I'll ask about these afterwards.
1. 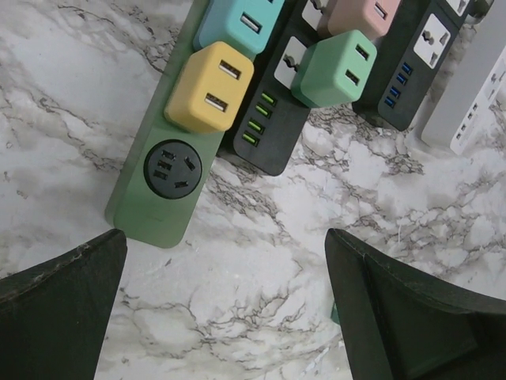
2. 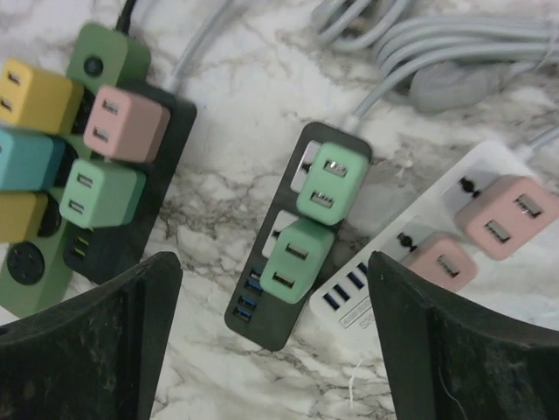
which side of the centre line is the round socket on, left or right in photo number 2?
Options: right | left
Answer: left
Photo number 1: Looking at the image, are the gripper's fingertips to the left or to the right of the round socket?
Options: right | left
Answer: right
